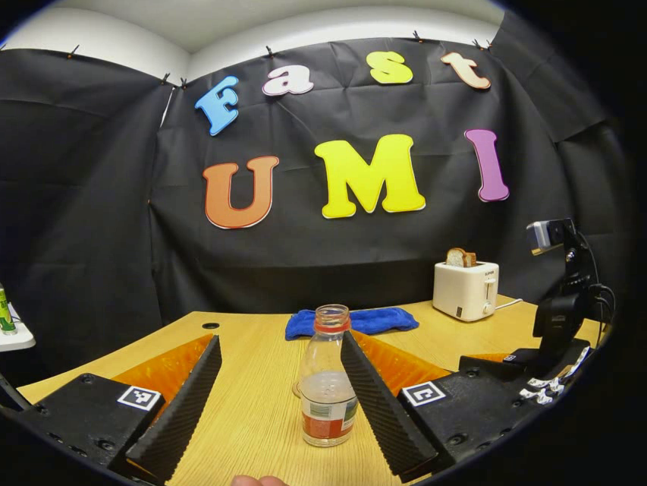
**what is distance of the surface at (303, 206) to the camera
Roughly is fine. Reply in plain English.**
From where the picture was taken, the surface at (303, 206) is about 75 cm away.

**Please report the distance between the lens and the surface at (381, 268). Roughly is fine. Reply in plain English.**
The surface at (381, 268) is at a depth of 72 cm.

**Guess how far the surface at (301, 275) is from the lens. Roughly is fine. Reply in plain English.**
From where the picture was taken, the surface at (301, 275) is about 74 cm away.

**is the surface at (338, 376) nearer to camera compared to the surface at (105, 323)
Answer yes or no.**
Yes.

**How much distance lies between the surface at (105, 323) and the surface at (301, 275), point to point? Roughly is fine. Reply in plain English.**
distance from the surface at (105, 323) to the surface at (301, 275) is roughly 70 cm

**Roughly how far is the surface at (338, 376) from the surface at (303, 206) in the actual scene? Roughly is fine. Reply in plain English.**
In the real scene, the surface at (338, 376) and the surface at (303, 206) are separated by 64 cm, point to point.

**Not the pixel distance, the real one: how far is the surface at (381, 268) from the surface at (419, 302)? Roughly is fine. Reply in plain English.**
Taking depth into account, the surface at (381, 268) and the surface at (419, 302) are 19 cm apart.

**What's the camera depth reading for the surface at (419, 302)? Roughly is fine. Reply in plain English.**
Looking through the camera, the surface at (419, 302) is about 72 cm away.

